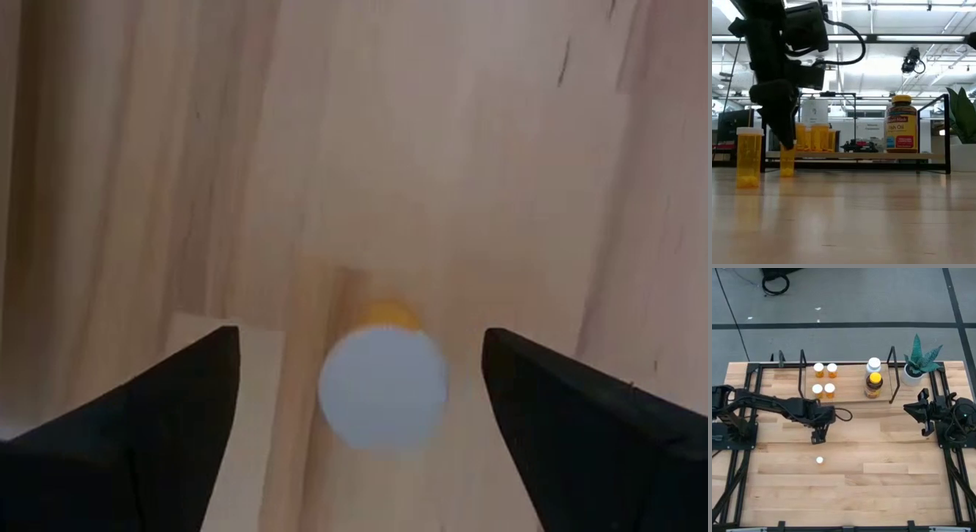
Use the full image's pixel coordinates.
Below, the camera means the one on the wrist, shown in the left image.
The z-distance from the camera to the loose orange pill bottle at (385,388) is 10 centimeters.
